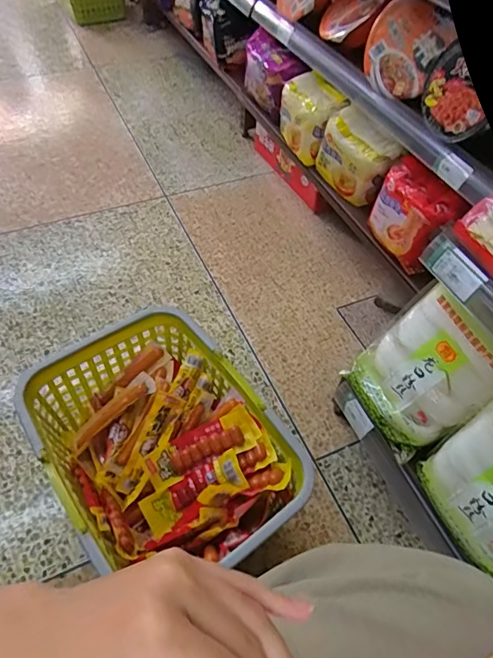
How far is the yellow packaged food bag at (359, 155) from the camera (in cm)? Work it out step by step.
Opposite edges: (324, 131), (384, 177)
Actual size ≈ 16.9 cm
Size in the image = √((384 - 324)² + (177 - 131)²) = 76 px
Focal length ≈ 460 px
Distance = focal length × actual size / size in the image = 460 × 16.9 / 76 = 102.3 cm
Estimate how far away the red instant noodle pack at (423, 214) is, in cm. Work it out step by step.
Opposite edges: (437, 176), (384, 247)
Actual size ≈ 17.8 cm
Size in the image = √((437 - 384)² + (247 - 176)²) = 89 px
Distance = focal length × actual size / size in the image = 460 × 17.8 / 89 = 92.0 cm
